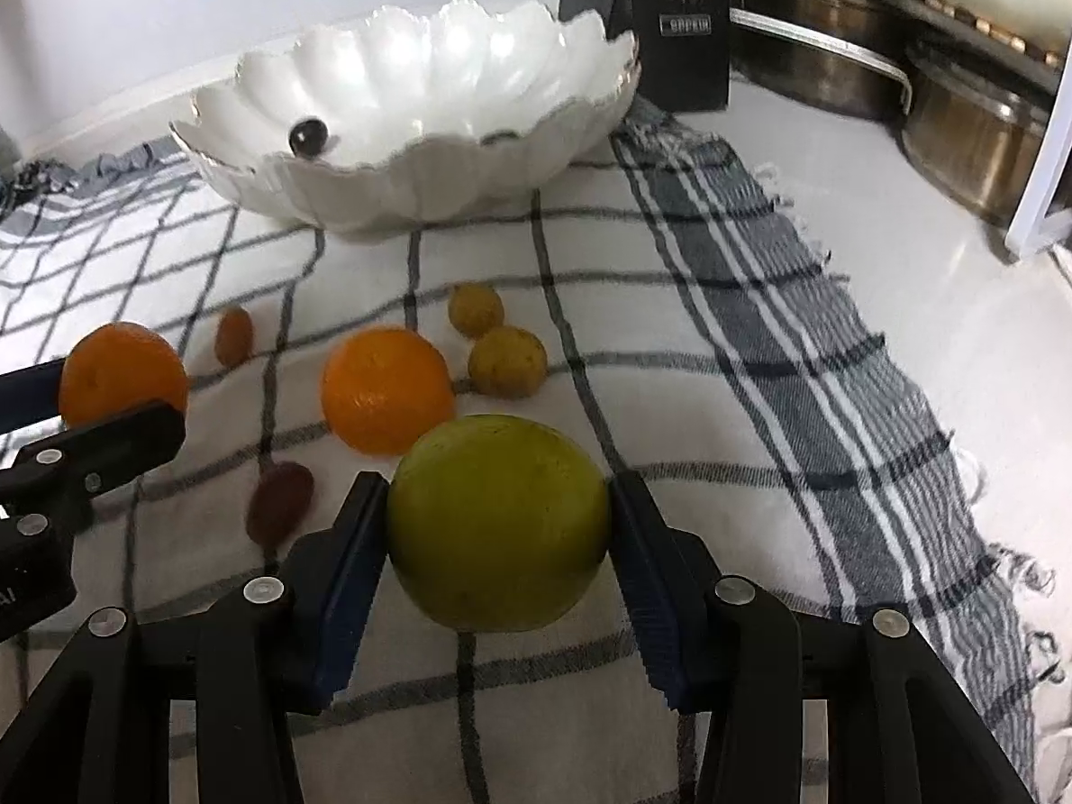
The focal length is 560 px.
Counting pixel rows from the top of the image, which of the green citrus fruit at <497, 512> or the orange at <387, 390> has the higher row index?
the green citrus fruit

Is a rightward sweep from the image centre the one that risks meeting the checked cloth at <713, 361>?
yes

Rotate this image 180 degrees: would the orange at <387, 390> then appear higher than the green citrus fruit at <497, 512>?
no

